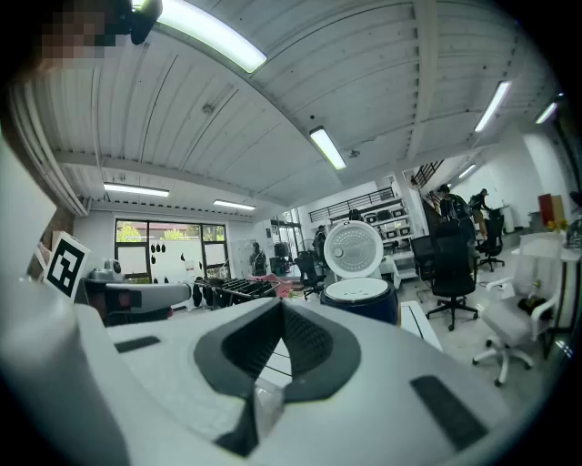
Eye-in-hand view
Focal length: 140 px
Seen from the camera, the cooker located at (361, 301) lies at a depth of 14 in.
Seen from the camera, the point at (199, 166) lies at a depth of 83 in.
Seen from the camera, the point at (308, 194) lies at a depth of 166 in.
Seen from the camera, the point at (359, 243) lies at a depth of 23 in.
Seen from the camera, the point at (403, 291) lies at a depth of 78 in.
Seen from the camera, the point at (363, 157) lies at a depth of 103 in.
